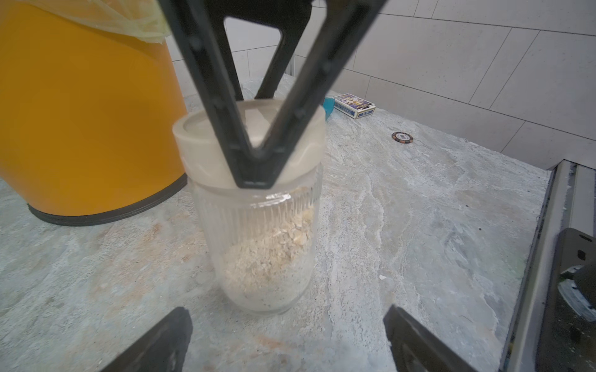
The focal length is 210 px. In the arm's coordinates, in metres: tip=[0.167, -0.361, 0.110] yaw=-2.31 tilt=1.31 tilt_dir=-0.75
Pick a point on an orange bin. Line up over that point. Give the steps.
Orange bin: at (92, 101)
Where the gripper would land: (286, 367)
Gap right in the image: about -0.183 m
Gap up in the image: about 0.161 m
Image right, in the arm's axes = (cos(yaw), sin(yaw)) = (cos(-2.31), sin(-2.31)) = (-0.674, -0.739)
Image up, in the arm's axes = (-sin(yaw), cos(yaw)) = (0.739, -0.674)
Move = gap right * image right + gap up * image up = -0.183 * (-0.674, -0.739) + 0.161 * (0.739, -0.674) = (0.242, 0.027) m
Goal = tip + move = (0.167, -0.361) + (0.242, 0.027) = (0.409, -0.334) m
Distance to move = sqrt(0.242^2 + 0.027^2) = 0.244 m
Already lined up (within 0.02 m)? 0.244 >= 0.02, so no
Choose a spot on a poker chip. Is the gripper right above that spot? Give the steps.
Poker chip: at (402, 137)
Where the gripper would land: (286, 367)
Gap right in the image: about 0.231 m
Gap up in the image: about 0.347 m
Image right, in the arm's axes = (cos(yaw), sin(yaw)) = (cos(-2.31), sin(-2.31)) = (-0.674, -0.739)
Image up, in the arm's axes = (-sin(yaw), cos(yaw)) = (0.739, -0.674)
Move = gap right * image right + gap up * image up = 0.231 * (-0.674, -0.739) + 0.347 * (0.739, -0.674) = (0.101, -0.405) m
Goal = tip + move = (0.167, -0.361) + (0.101, -0.405) = (0.268, -0.766) m
Distance to move = sqrt(0.101^2 + (-0.405)^2) = 0.417 m
Lined up (within 0.02 m)? 0.417 >= 0.02, so no
